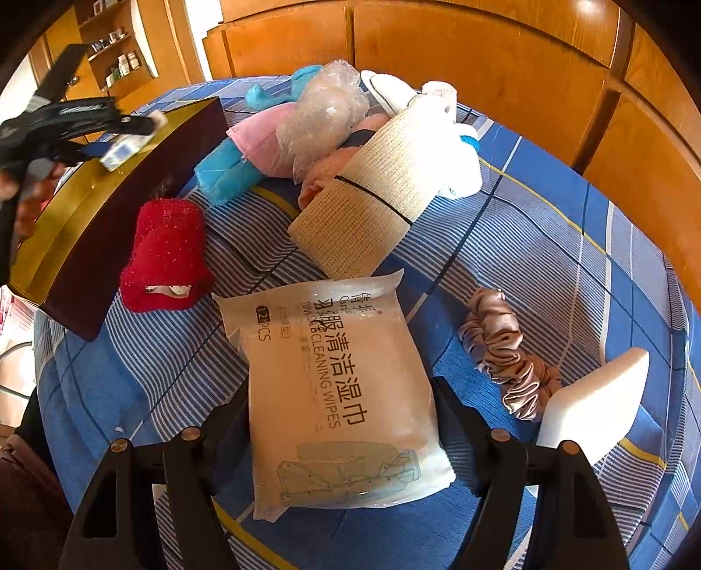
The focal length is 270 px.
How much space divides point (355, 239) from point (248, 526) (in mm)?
141

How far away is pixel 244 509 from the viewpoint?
9.1 centimetres

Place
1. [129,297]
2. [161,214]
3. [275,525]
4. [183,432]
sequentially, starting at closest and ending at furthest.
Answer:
[183,432] → [275,525] → [129,297] → [161,214]

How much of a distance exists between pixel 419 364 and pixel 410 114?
0.11 meters

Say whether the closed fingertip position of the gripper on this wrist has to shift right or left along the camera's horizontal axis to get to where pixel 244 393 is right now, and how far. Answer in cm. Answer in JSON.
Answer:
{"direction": "left", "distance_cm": 3.9}

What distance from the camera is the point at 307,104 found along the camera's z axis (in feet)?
0.40

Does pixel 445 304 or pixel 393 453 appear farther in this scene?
pixel 445 304

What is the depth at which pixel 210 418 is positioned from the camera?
0.08 meters

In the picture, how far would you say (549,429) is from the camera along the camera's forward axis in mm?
81

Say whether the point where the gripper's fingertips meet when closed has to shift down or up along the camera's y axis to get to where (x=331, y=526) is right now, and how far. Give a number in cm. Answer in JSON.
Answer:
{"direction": "down", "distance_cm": 6.0}

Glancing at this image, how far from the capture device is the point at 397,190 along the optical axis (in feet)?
0.37

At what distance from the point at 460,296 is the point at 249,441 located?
0.409ft

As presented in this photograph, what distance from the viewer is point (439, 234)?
157 mm

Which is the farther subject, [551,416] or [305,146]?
[305,146]

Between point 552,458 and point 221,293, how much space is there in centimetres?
17.5

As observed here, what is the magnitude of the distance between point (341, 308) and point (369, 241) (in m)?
0.03

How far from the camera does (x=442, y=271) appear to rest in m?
0.14

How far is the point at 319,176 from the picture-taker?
13.4 centimetres

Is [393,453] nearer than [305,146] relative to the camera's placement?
Yes

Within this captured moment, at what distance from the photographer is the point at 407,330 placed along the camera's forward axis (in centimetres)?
11.1

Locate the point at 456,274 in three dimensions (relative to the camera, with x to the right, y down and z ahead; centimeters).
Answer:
(6.4, -1.9, 14.5)

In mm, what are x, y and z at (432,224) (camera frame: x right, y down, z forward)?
(56, -53, 160)

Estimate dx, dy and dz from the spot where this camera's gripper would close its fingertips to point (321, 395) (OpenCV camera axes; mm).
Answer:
(-9, -5, -37)

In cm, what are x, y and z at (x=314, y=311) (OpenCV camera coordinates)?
(-1.2, 0.2, 11.1)

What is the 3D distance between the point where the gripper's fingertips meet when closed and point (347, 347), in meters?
0.03

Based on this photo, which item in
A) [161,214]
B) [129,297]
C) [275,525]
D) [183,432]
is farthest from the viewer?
[161,214]

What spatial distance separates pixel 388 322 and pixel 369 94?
0.17m
